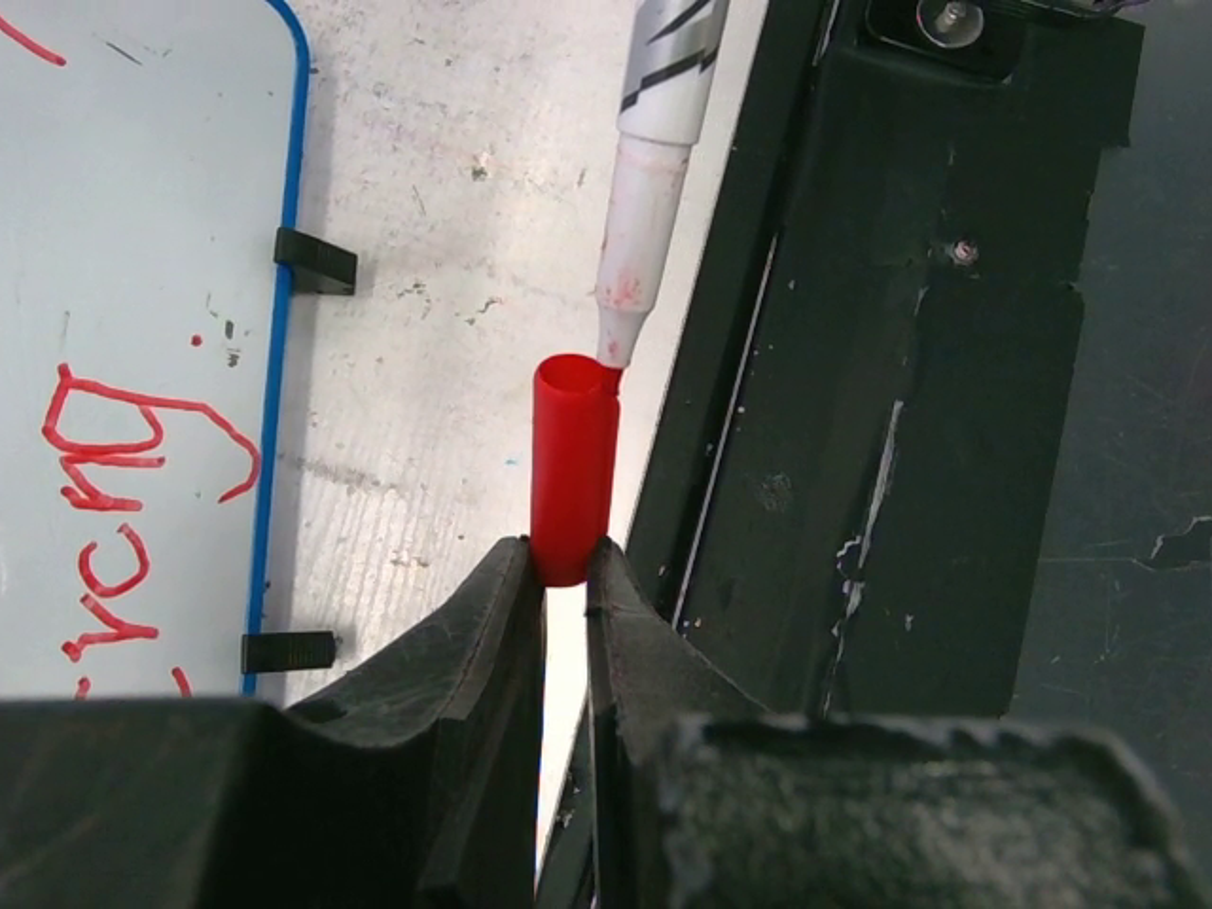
1. Please give distance of the red-capped marker seen at (574, 383) from the white marker seen at (669, 55). Measure in cm. A rough figure will do. Digits only.
5
2. Find which of the red-capped marker seen at (574, 383) and the white marker seen at (669, 55) lies farther from the camera.
red-capped marker
3. Estimate how far from the lens the whiteboard is. Measure in cm. A rough figure will do. Digits only.
23
